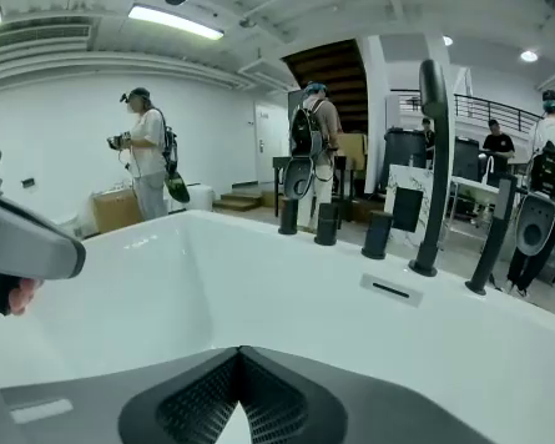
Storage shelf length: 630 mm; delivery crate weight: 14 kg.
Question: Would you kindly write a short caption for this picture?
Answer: A gripper reaches over a glossy white basin while people work in the room behind it.

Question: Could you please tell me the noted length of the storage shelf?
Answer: 630 mm

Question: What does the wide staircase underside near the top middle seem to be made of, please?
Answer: It seems to be made of brown wood.

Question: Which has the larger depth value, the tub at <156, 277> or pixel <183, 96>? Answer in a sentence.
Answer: Pixel <183, 96> is the more distant one.

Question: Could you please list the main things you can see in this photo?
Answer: White basin, black fixtures, people, backpacks, stairs, ceiling light

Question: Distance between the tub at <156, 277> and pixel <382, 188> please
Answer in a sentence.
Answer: They're about 2.95 m apart.

